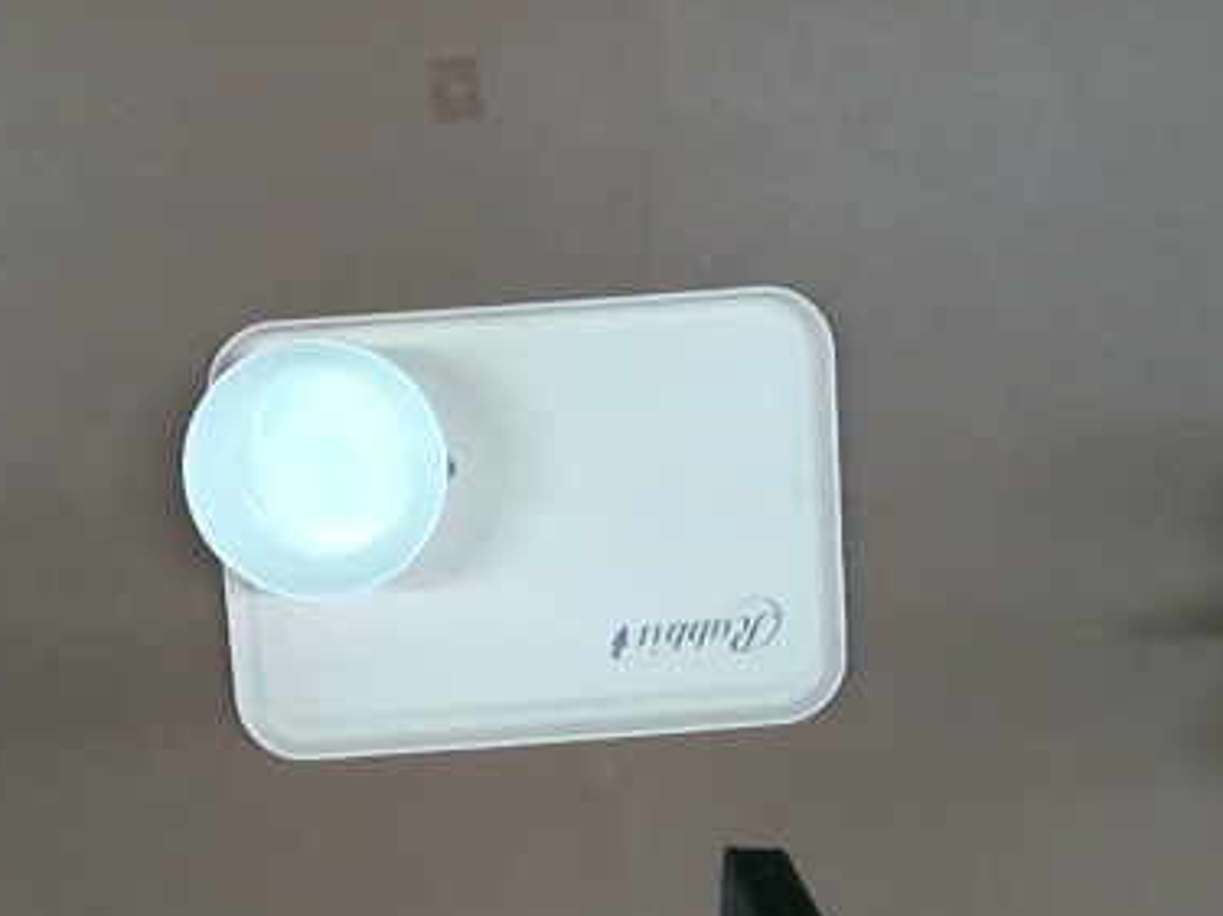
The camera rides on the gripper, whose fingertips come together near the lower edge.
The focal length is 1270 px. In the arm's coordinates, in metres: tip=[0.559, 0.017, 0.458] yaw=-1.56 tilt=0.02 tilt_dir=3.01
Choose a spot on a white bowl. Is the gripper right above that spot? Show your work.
White bowl: at (311, 441)
Going straight down, the gripper lands at: (415, 435)
Error right in the picture ≈ -0.050 m
Error up in the picture ≈ -0.004 m
Picture right, in the arm's axes = (cos(yaw), sin(yaw)) = (cos(-1.56), sin(-1.56)) = (0.011, -1.000)
Picture up, in the arm's axes = (-sin(yaw), cos(yaw)) = (1.000, 0.011)
Move = error right × picture right + error up × picture up = -0.050 × (0.011, -1.000) + (-0.004) × (1.000, 0.011) = (-0.005, 0.050) m
New position = tip + move = (0.559, 0.017) + (-0.005, 0.050) = (0.554, 0.067) m
Length of the move = √((-0.005)² + 0.050²) = 0.050 m
Lined up (within 0.02 m)? 0.050 ≥ 0.02, so no
